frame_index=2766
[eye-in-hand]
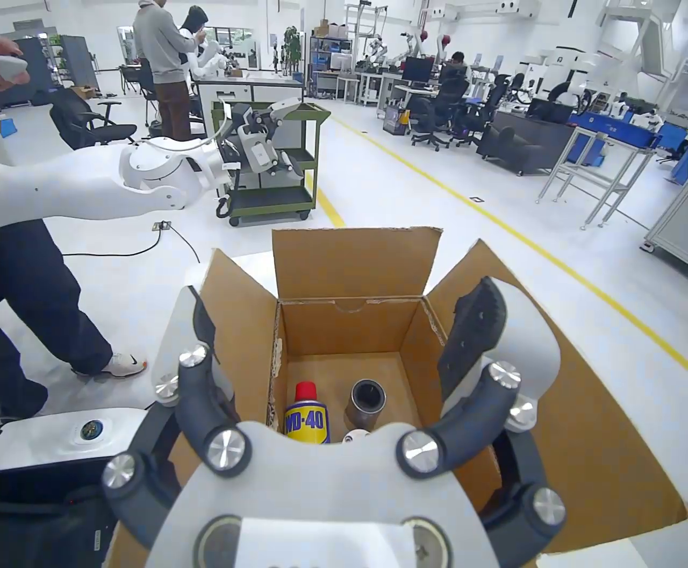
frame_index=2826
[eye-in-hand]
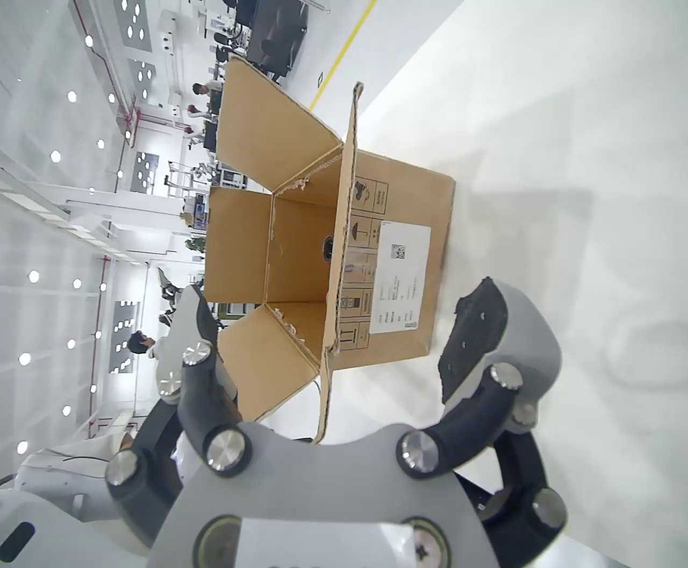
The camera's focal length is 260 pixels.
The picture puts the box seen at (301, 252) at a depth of 2 feet.
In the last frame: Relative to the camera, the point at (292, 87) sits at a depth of 12 feet.
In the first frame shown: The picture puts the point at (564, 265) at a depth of 6 feet.
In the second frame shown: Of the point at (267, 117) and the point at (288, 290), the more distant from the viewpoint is the point at (288, 290).
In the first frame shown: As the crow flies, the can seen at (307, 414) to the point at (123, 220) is 7 feet.
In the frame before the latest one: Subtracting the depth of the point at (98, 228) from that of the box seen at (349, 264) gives -4 feet.
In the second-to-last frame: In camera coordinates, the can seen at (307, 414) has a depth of 1 foot.
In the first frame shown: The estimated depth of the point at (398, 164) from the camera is 10 feet.
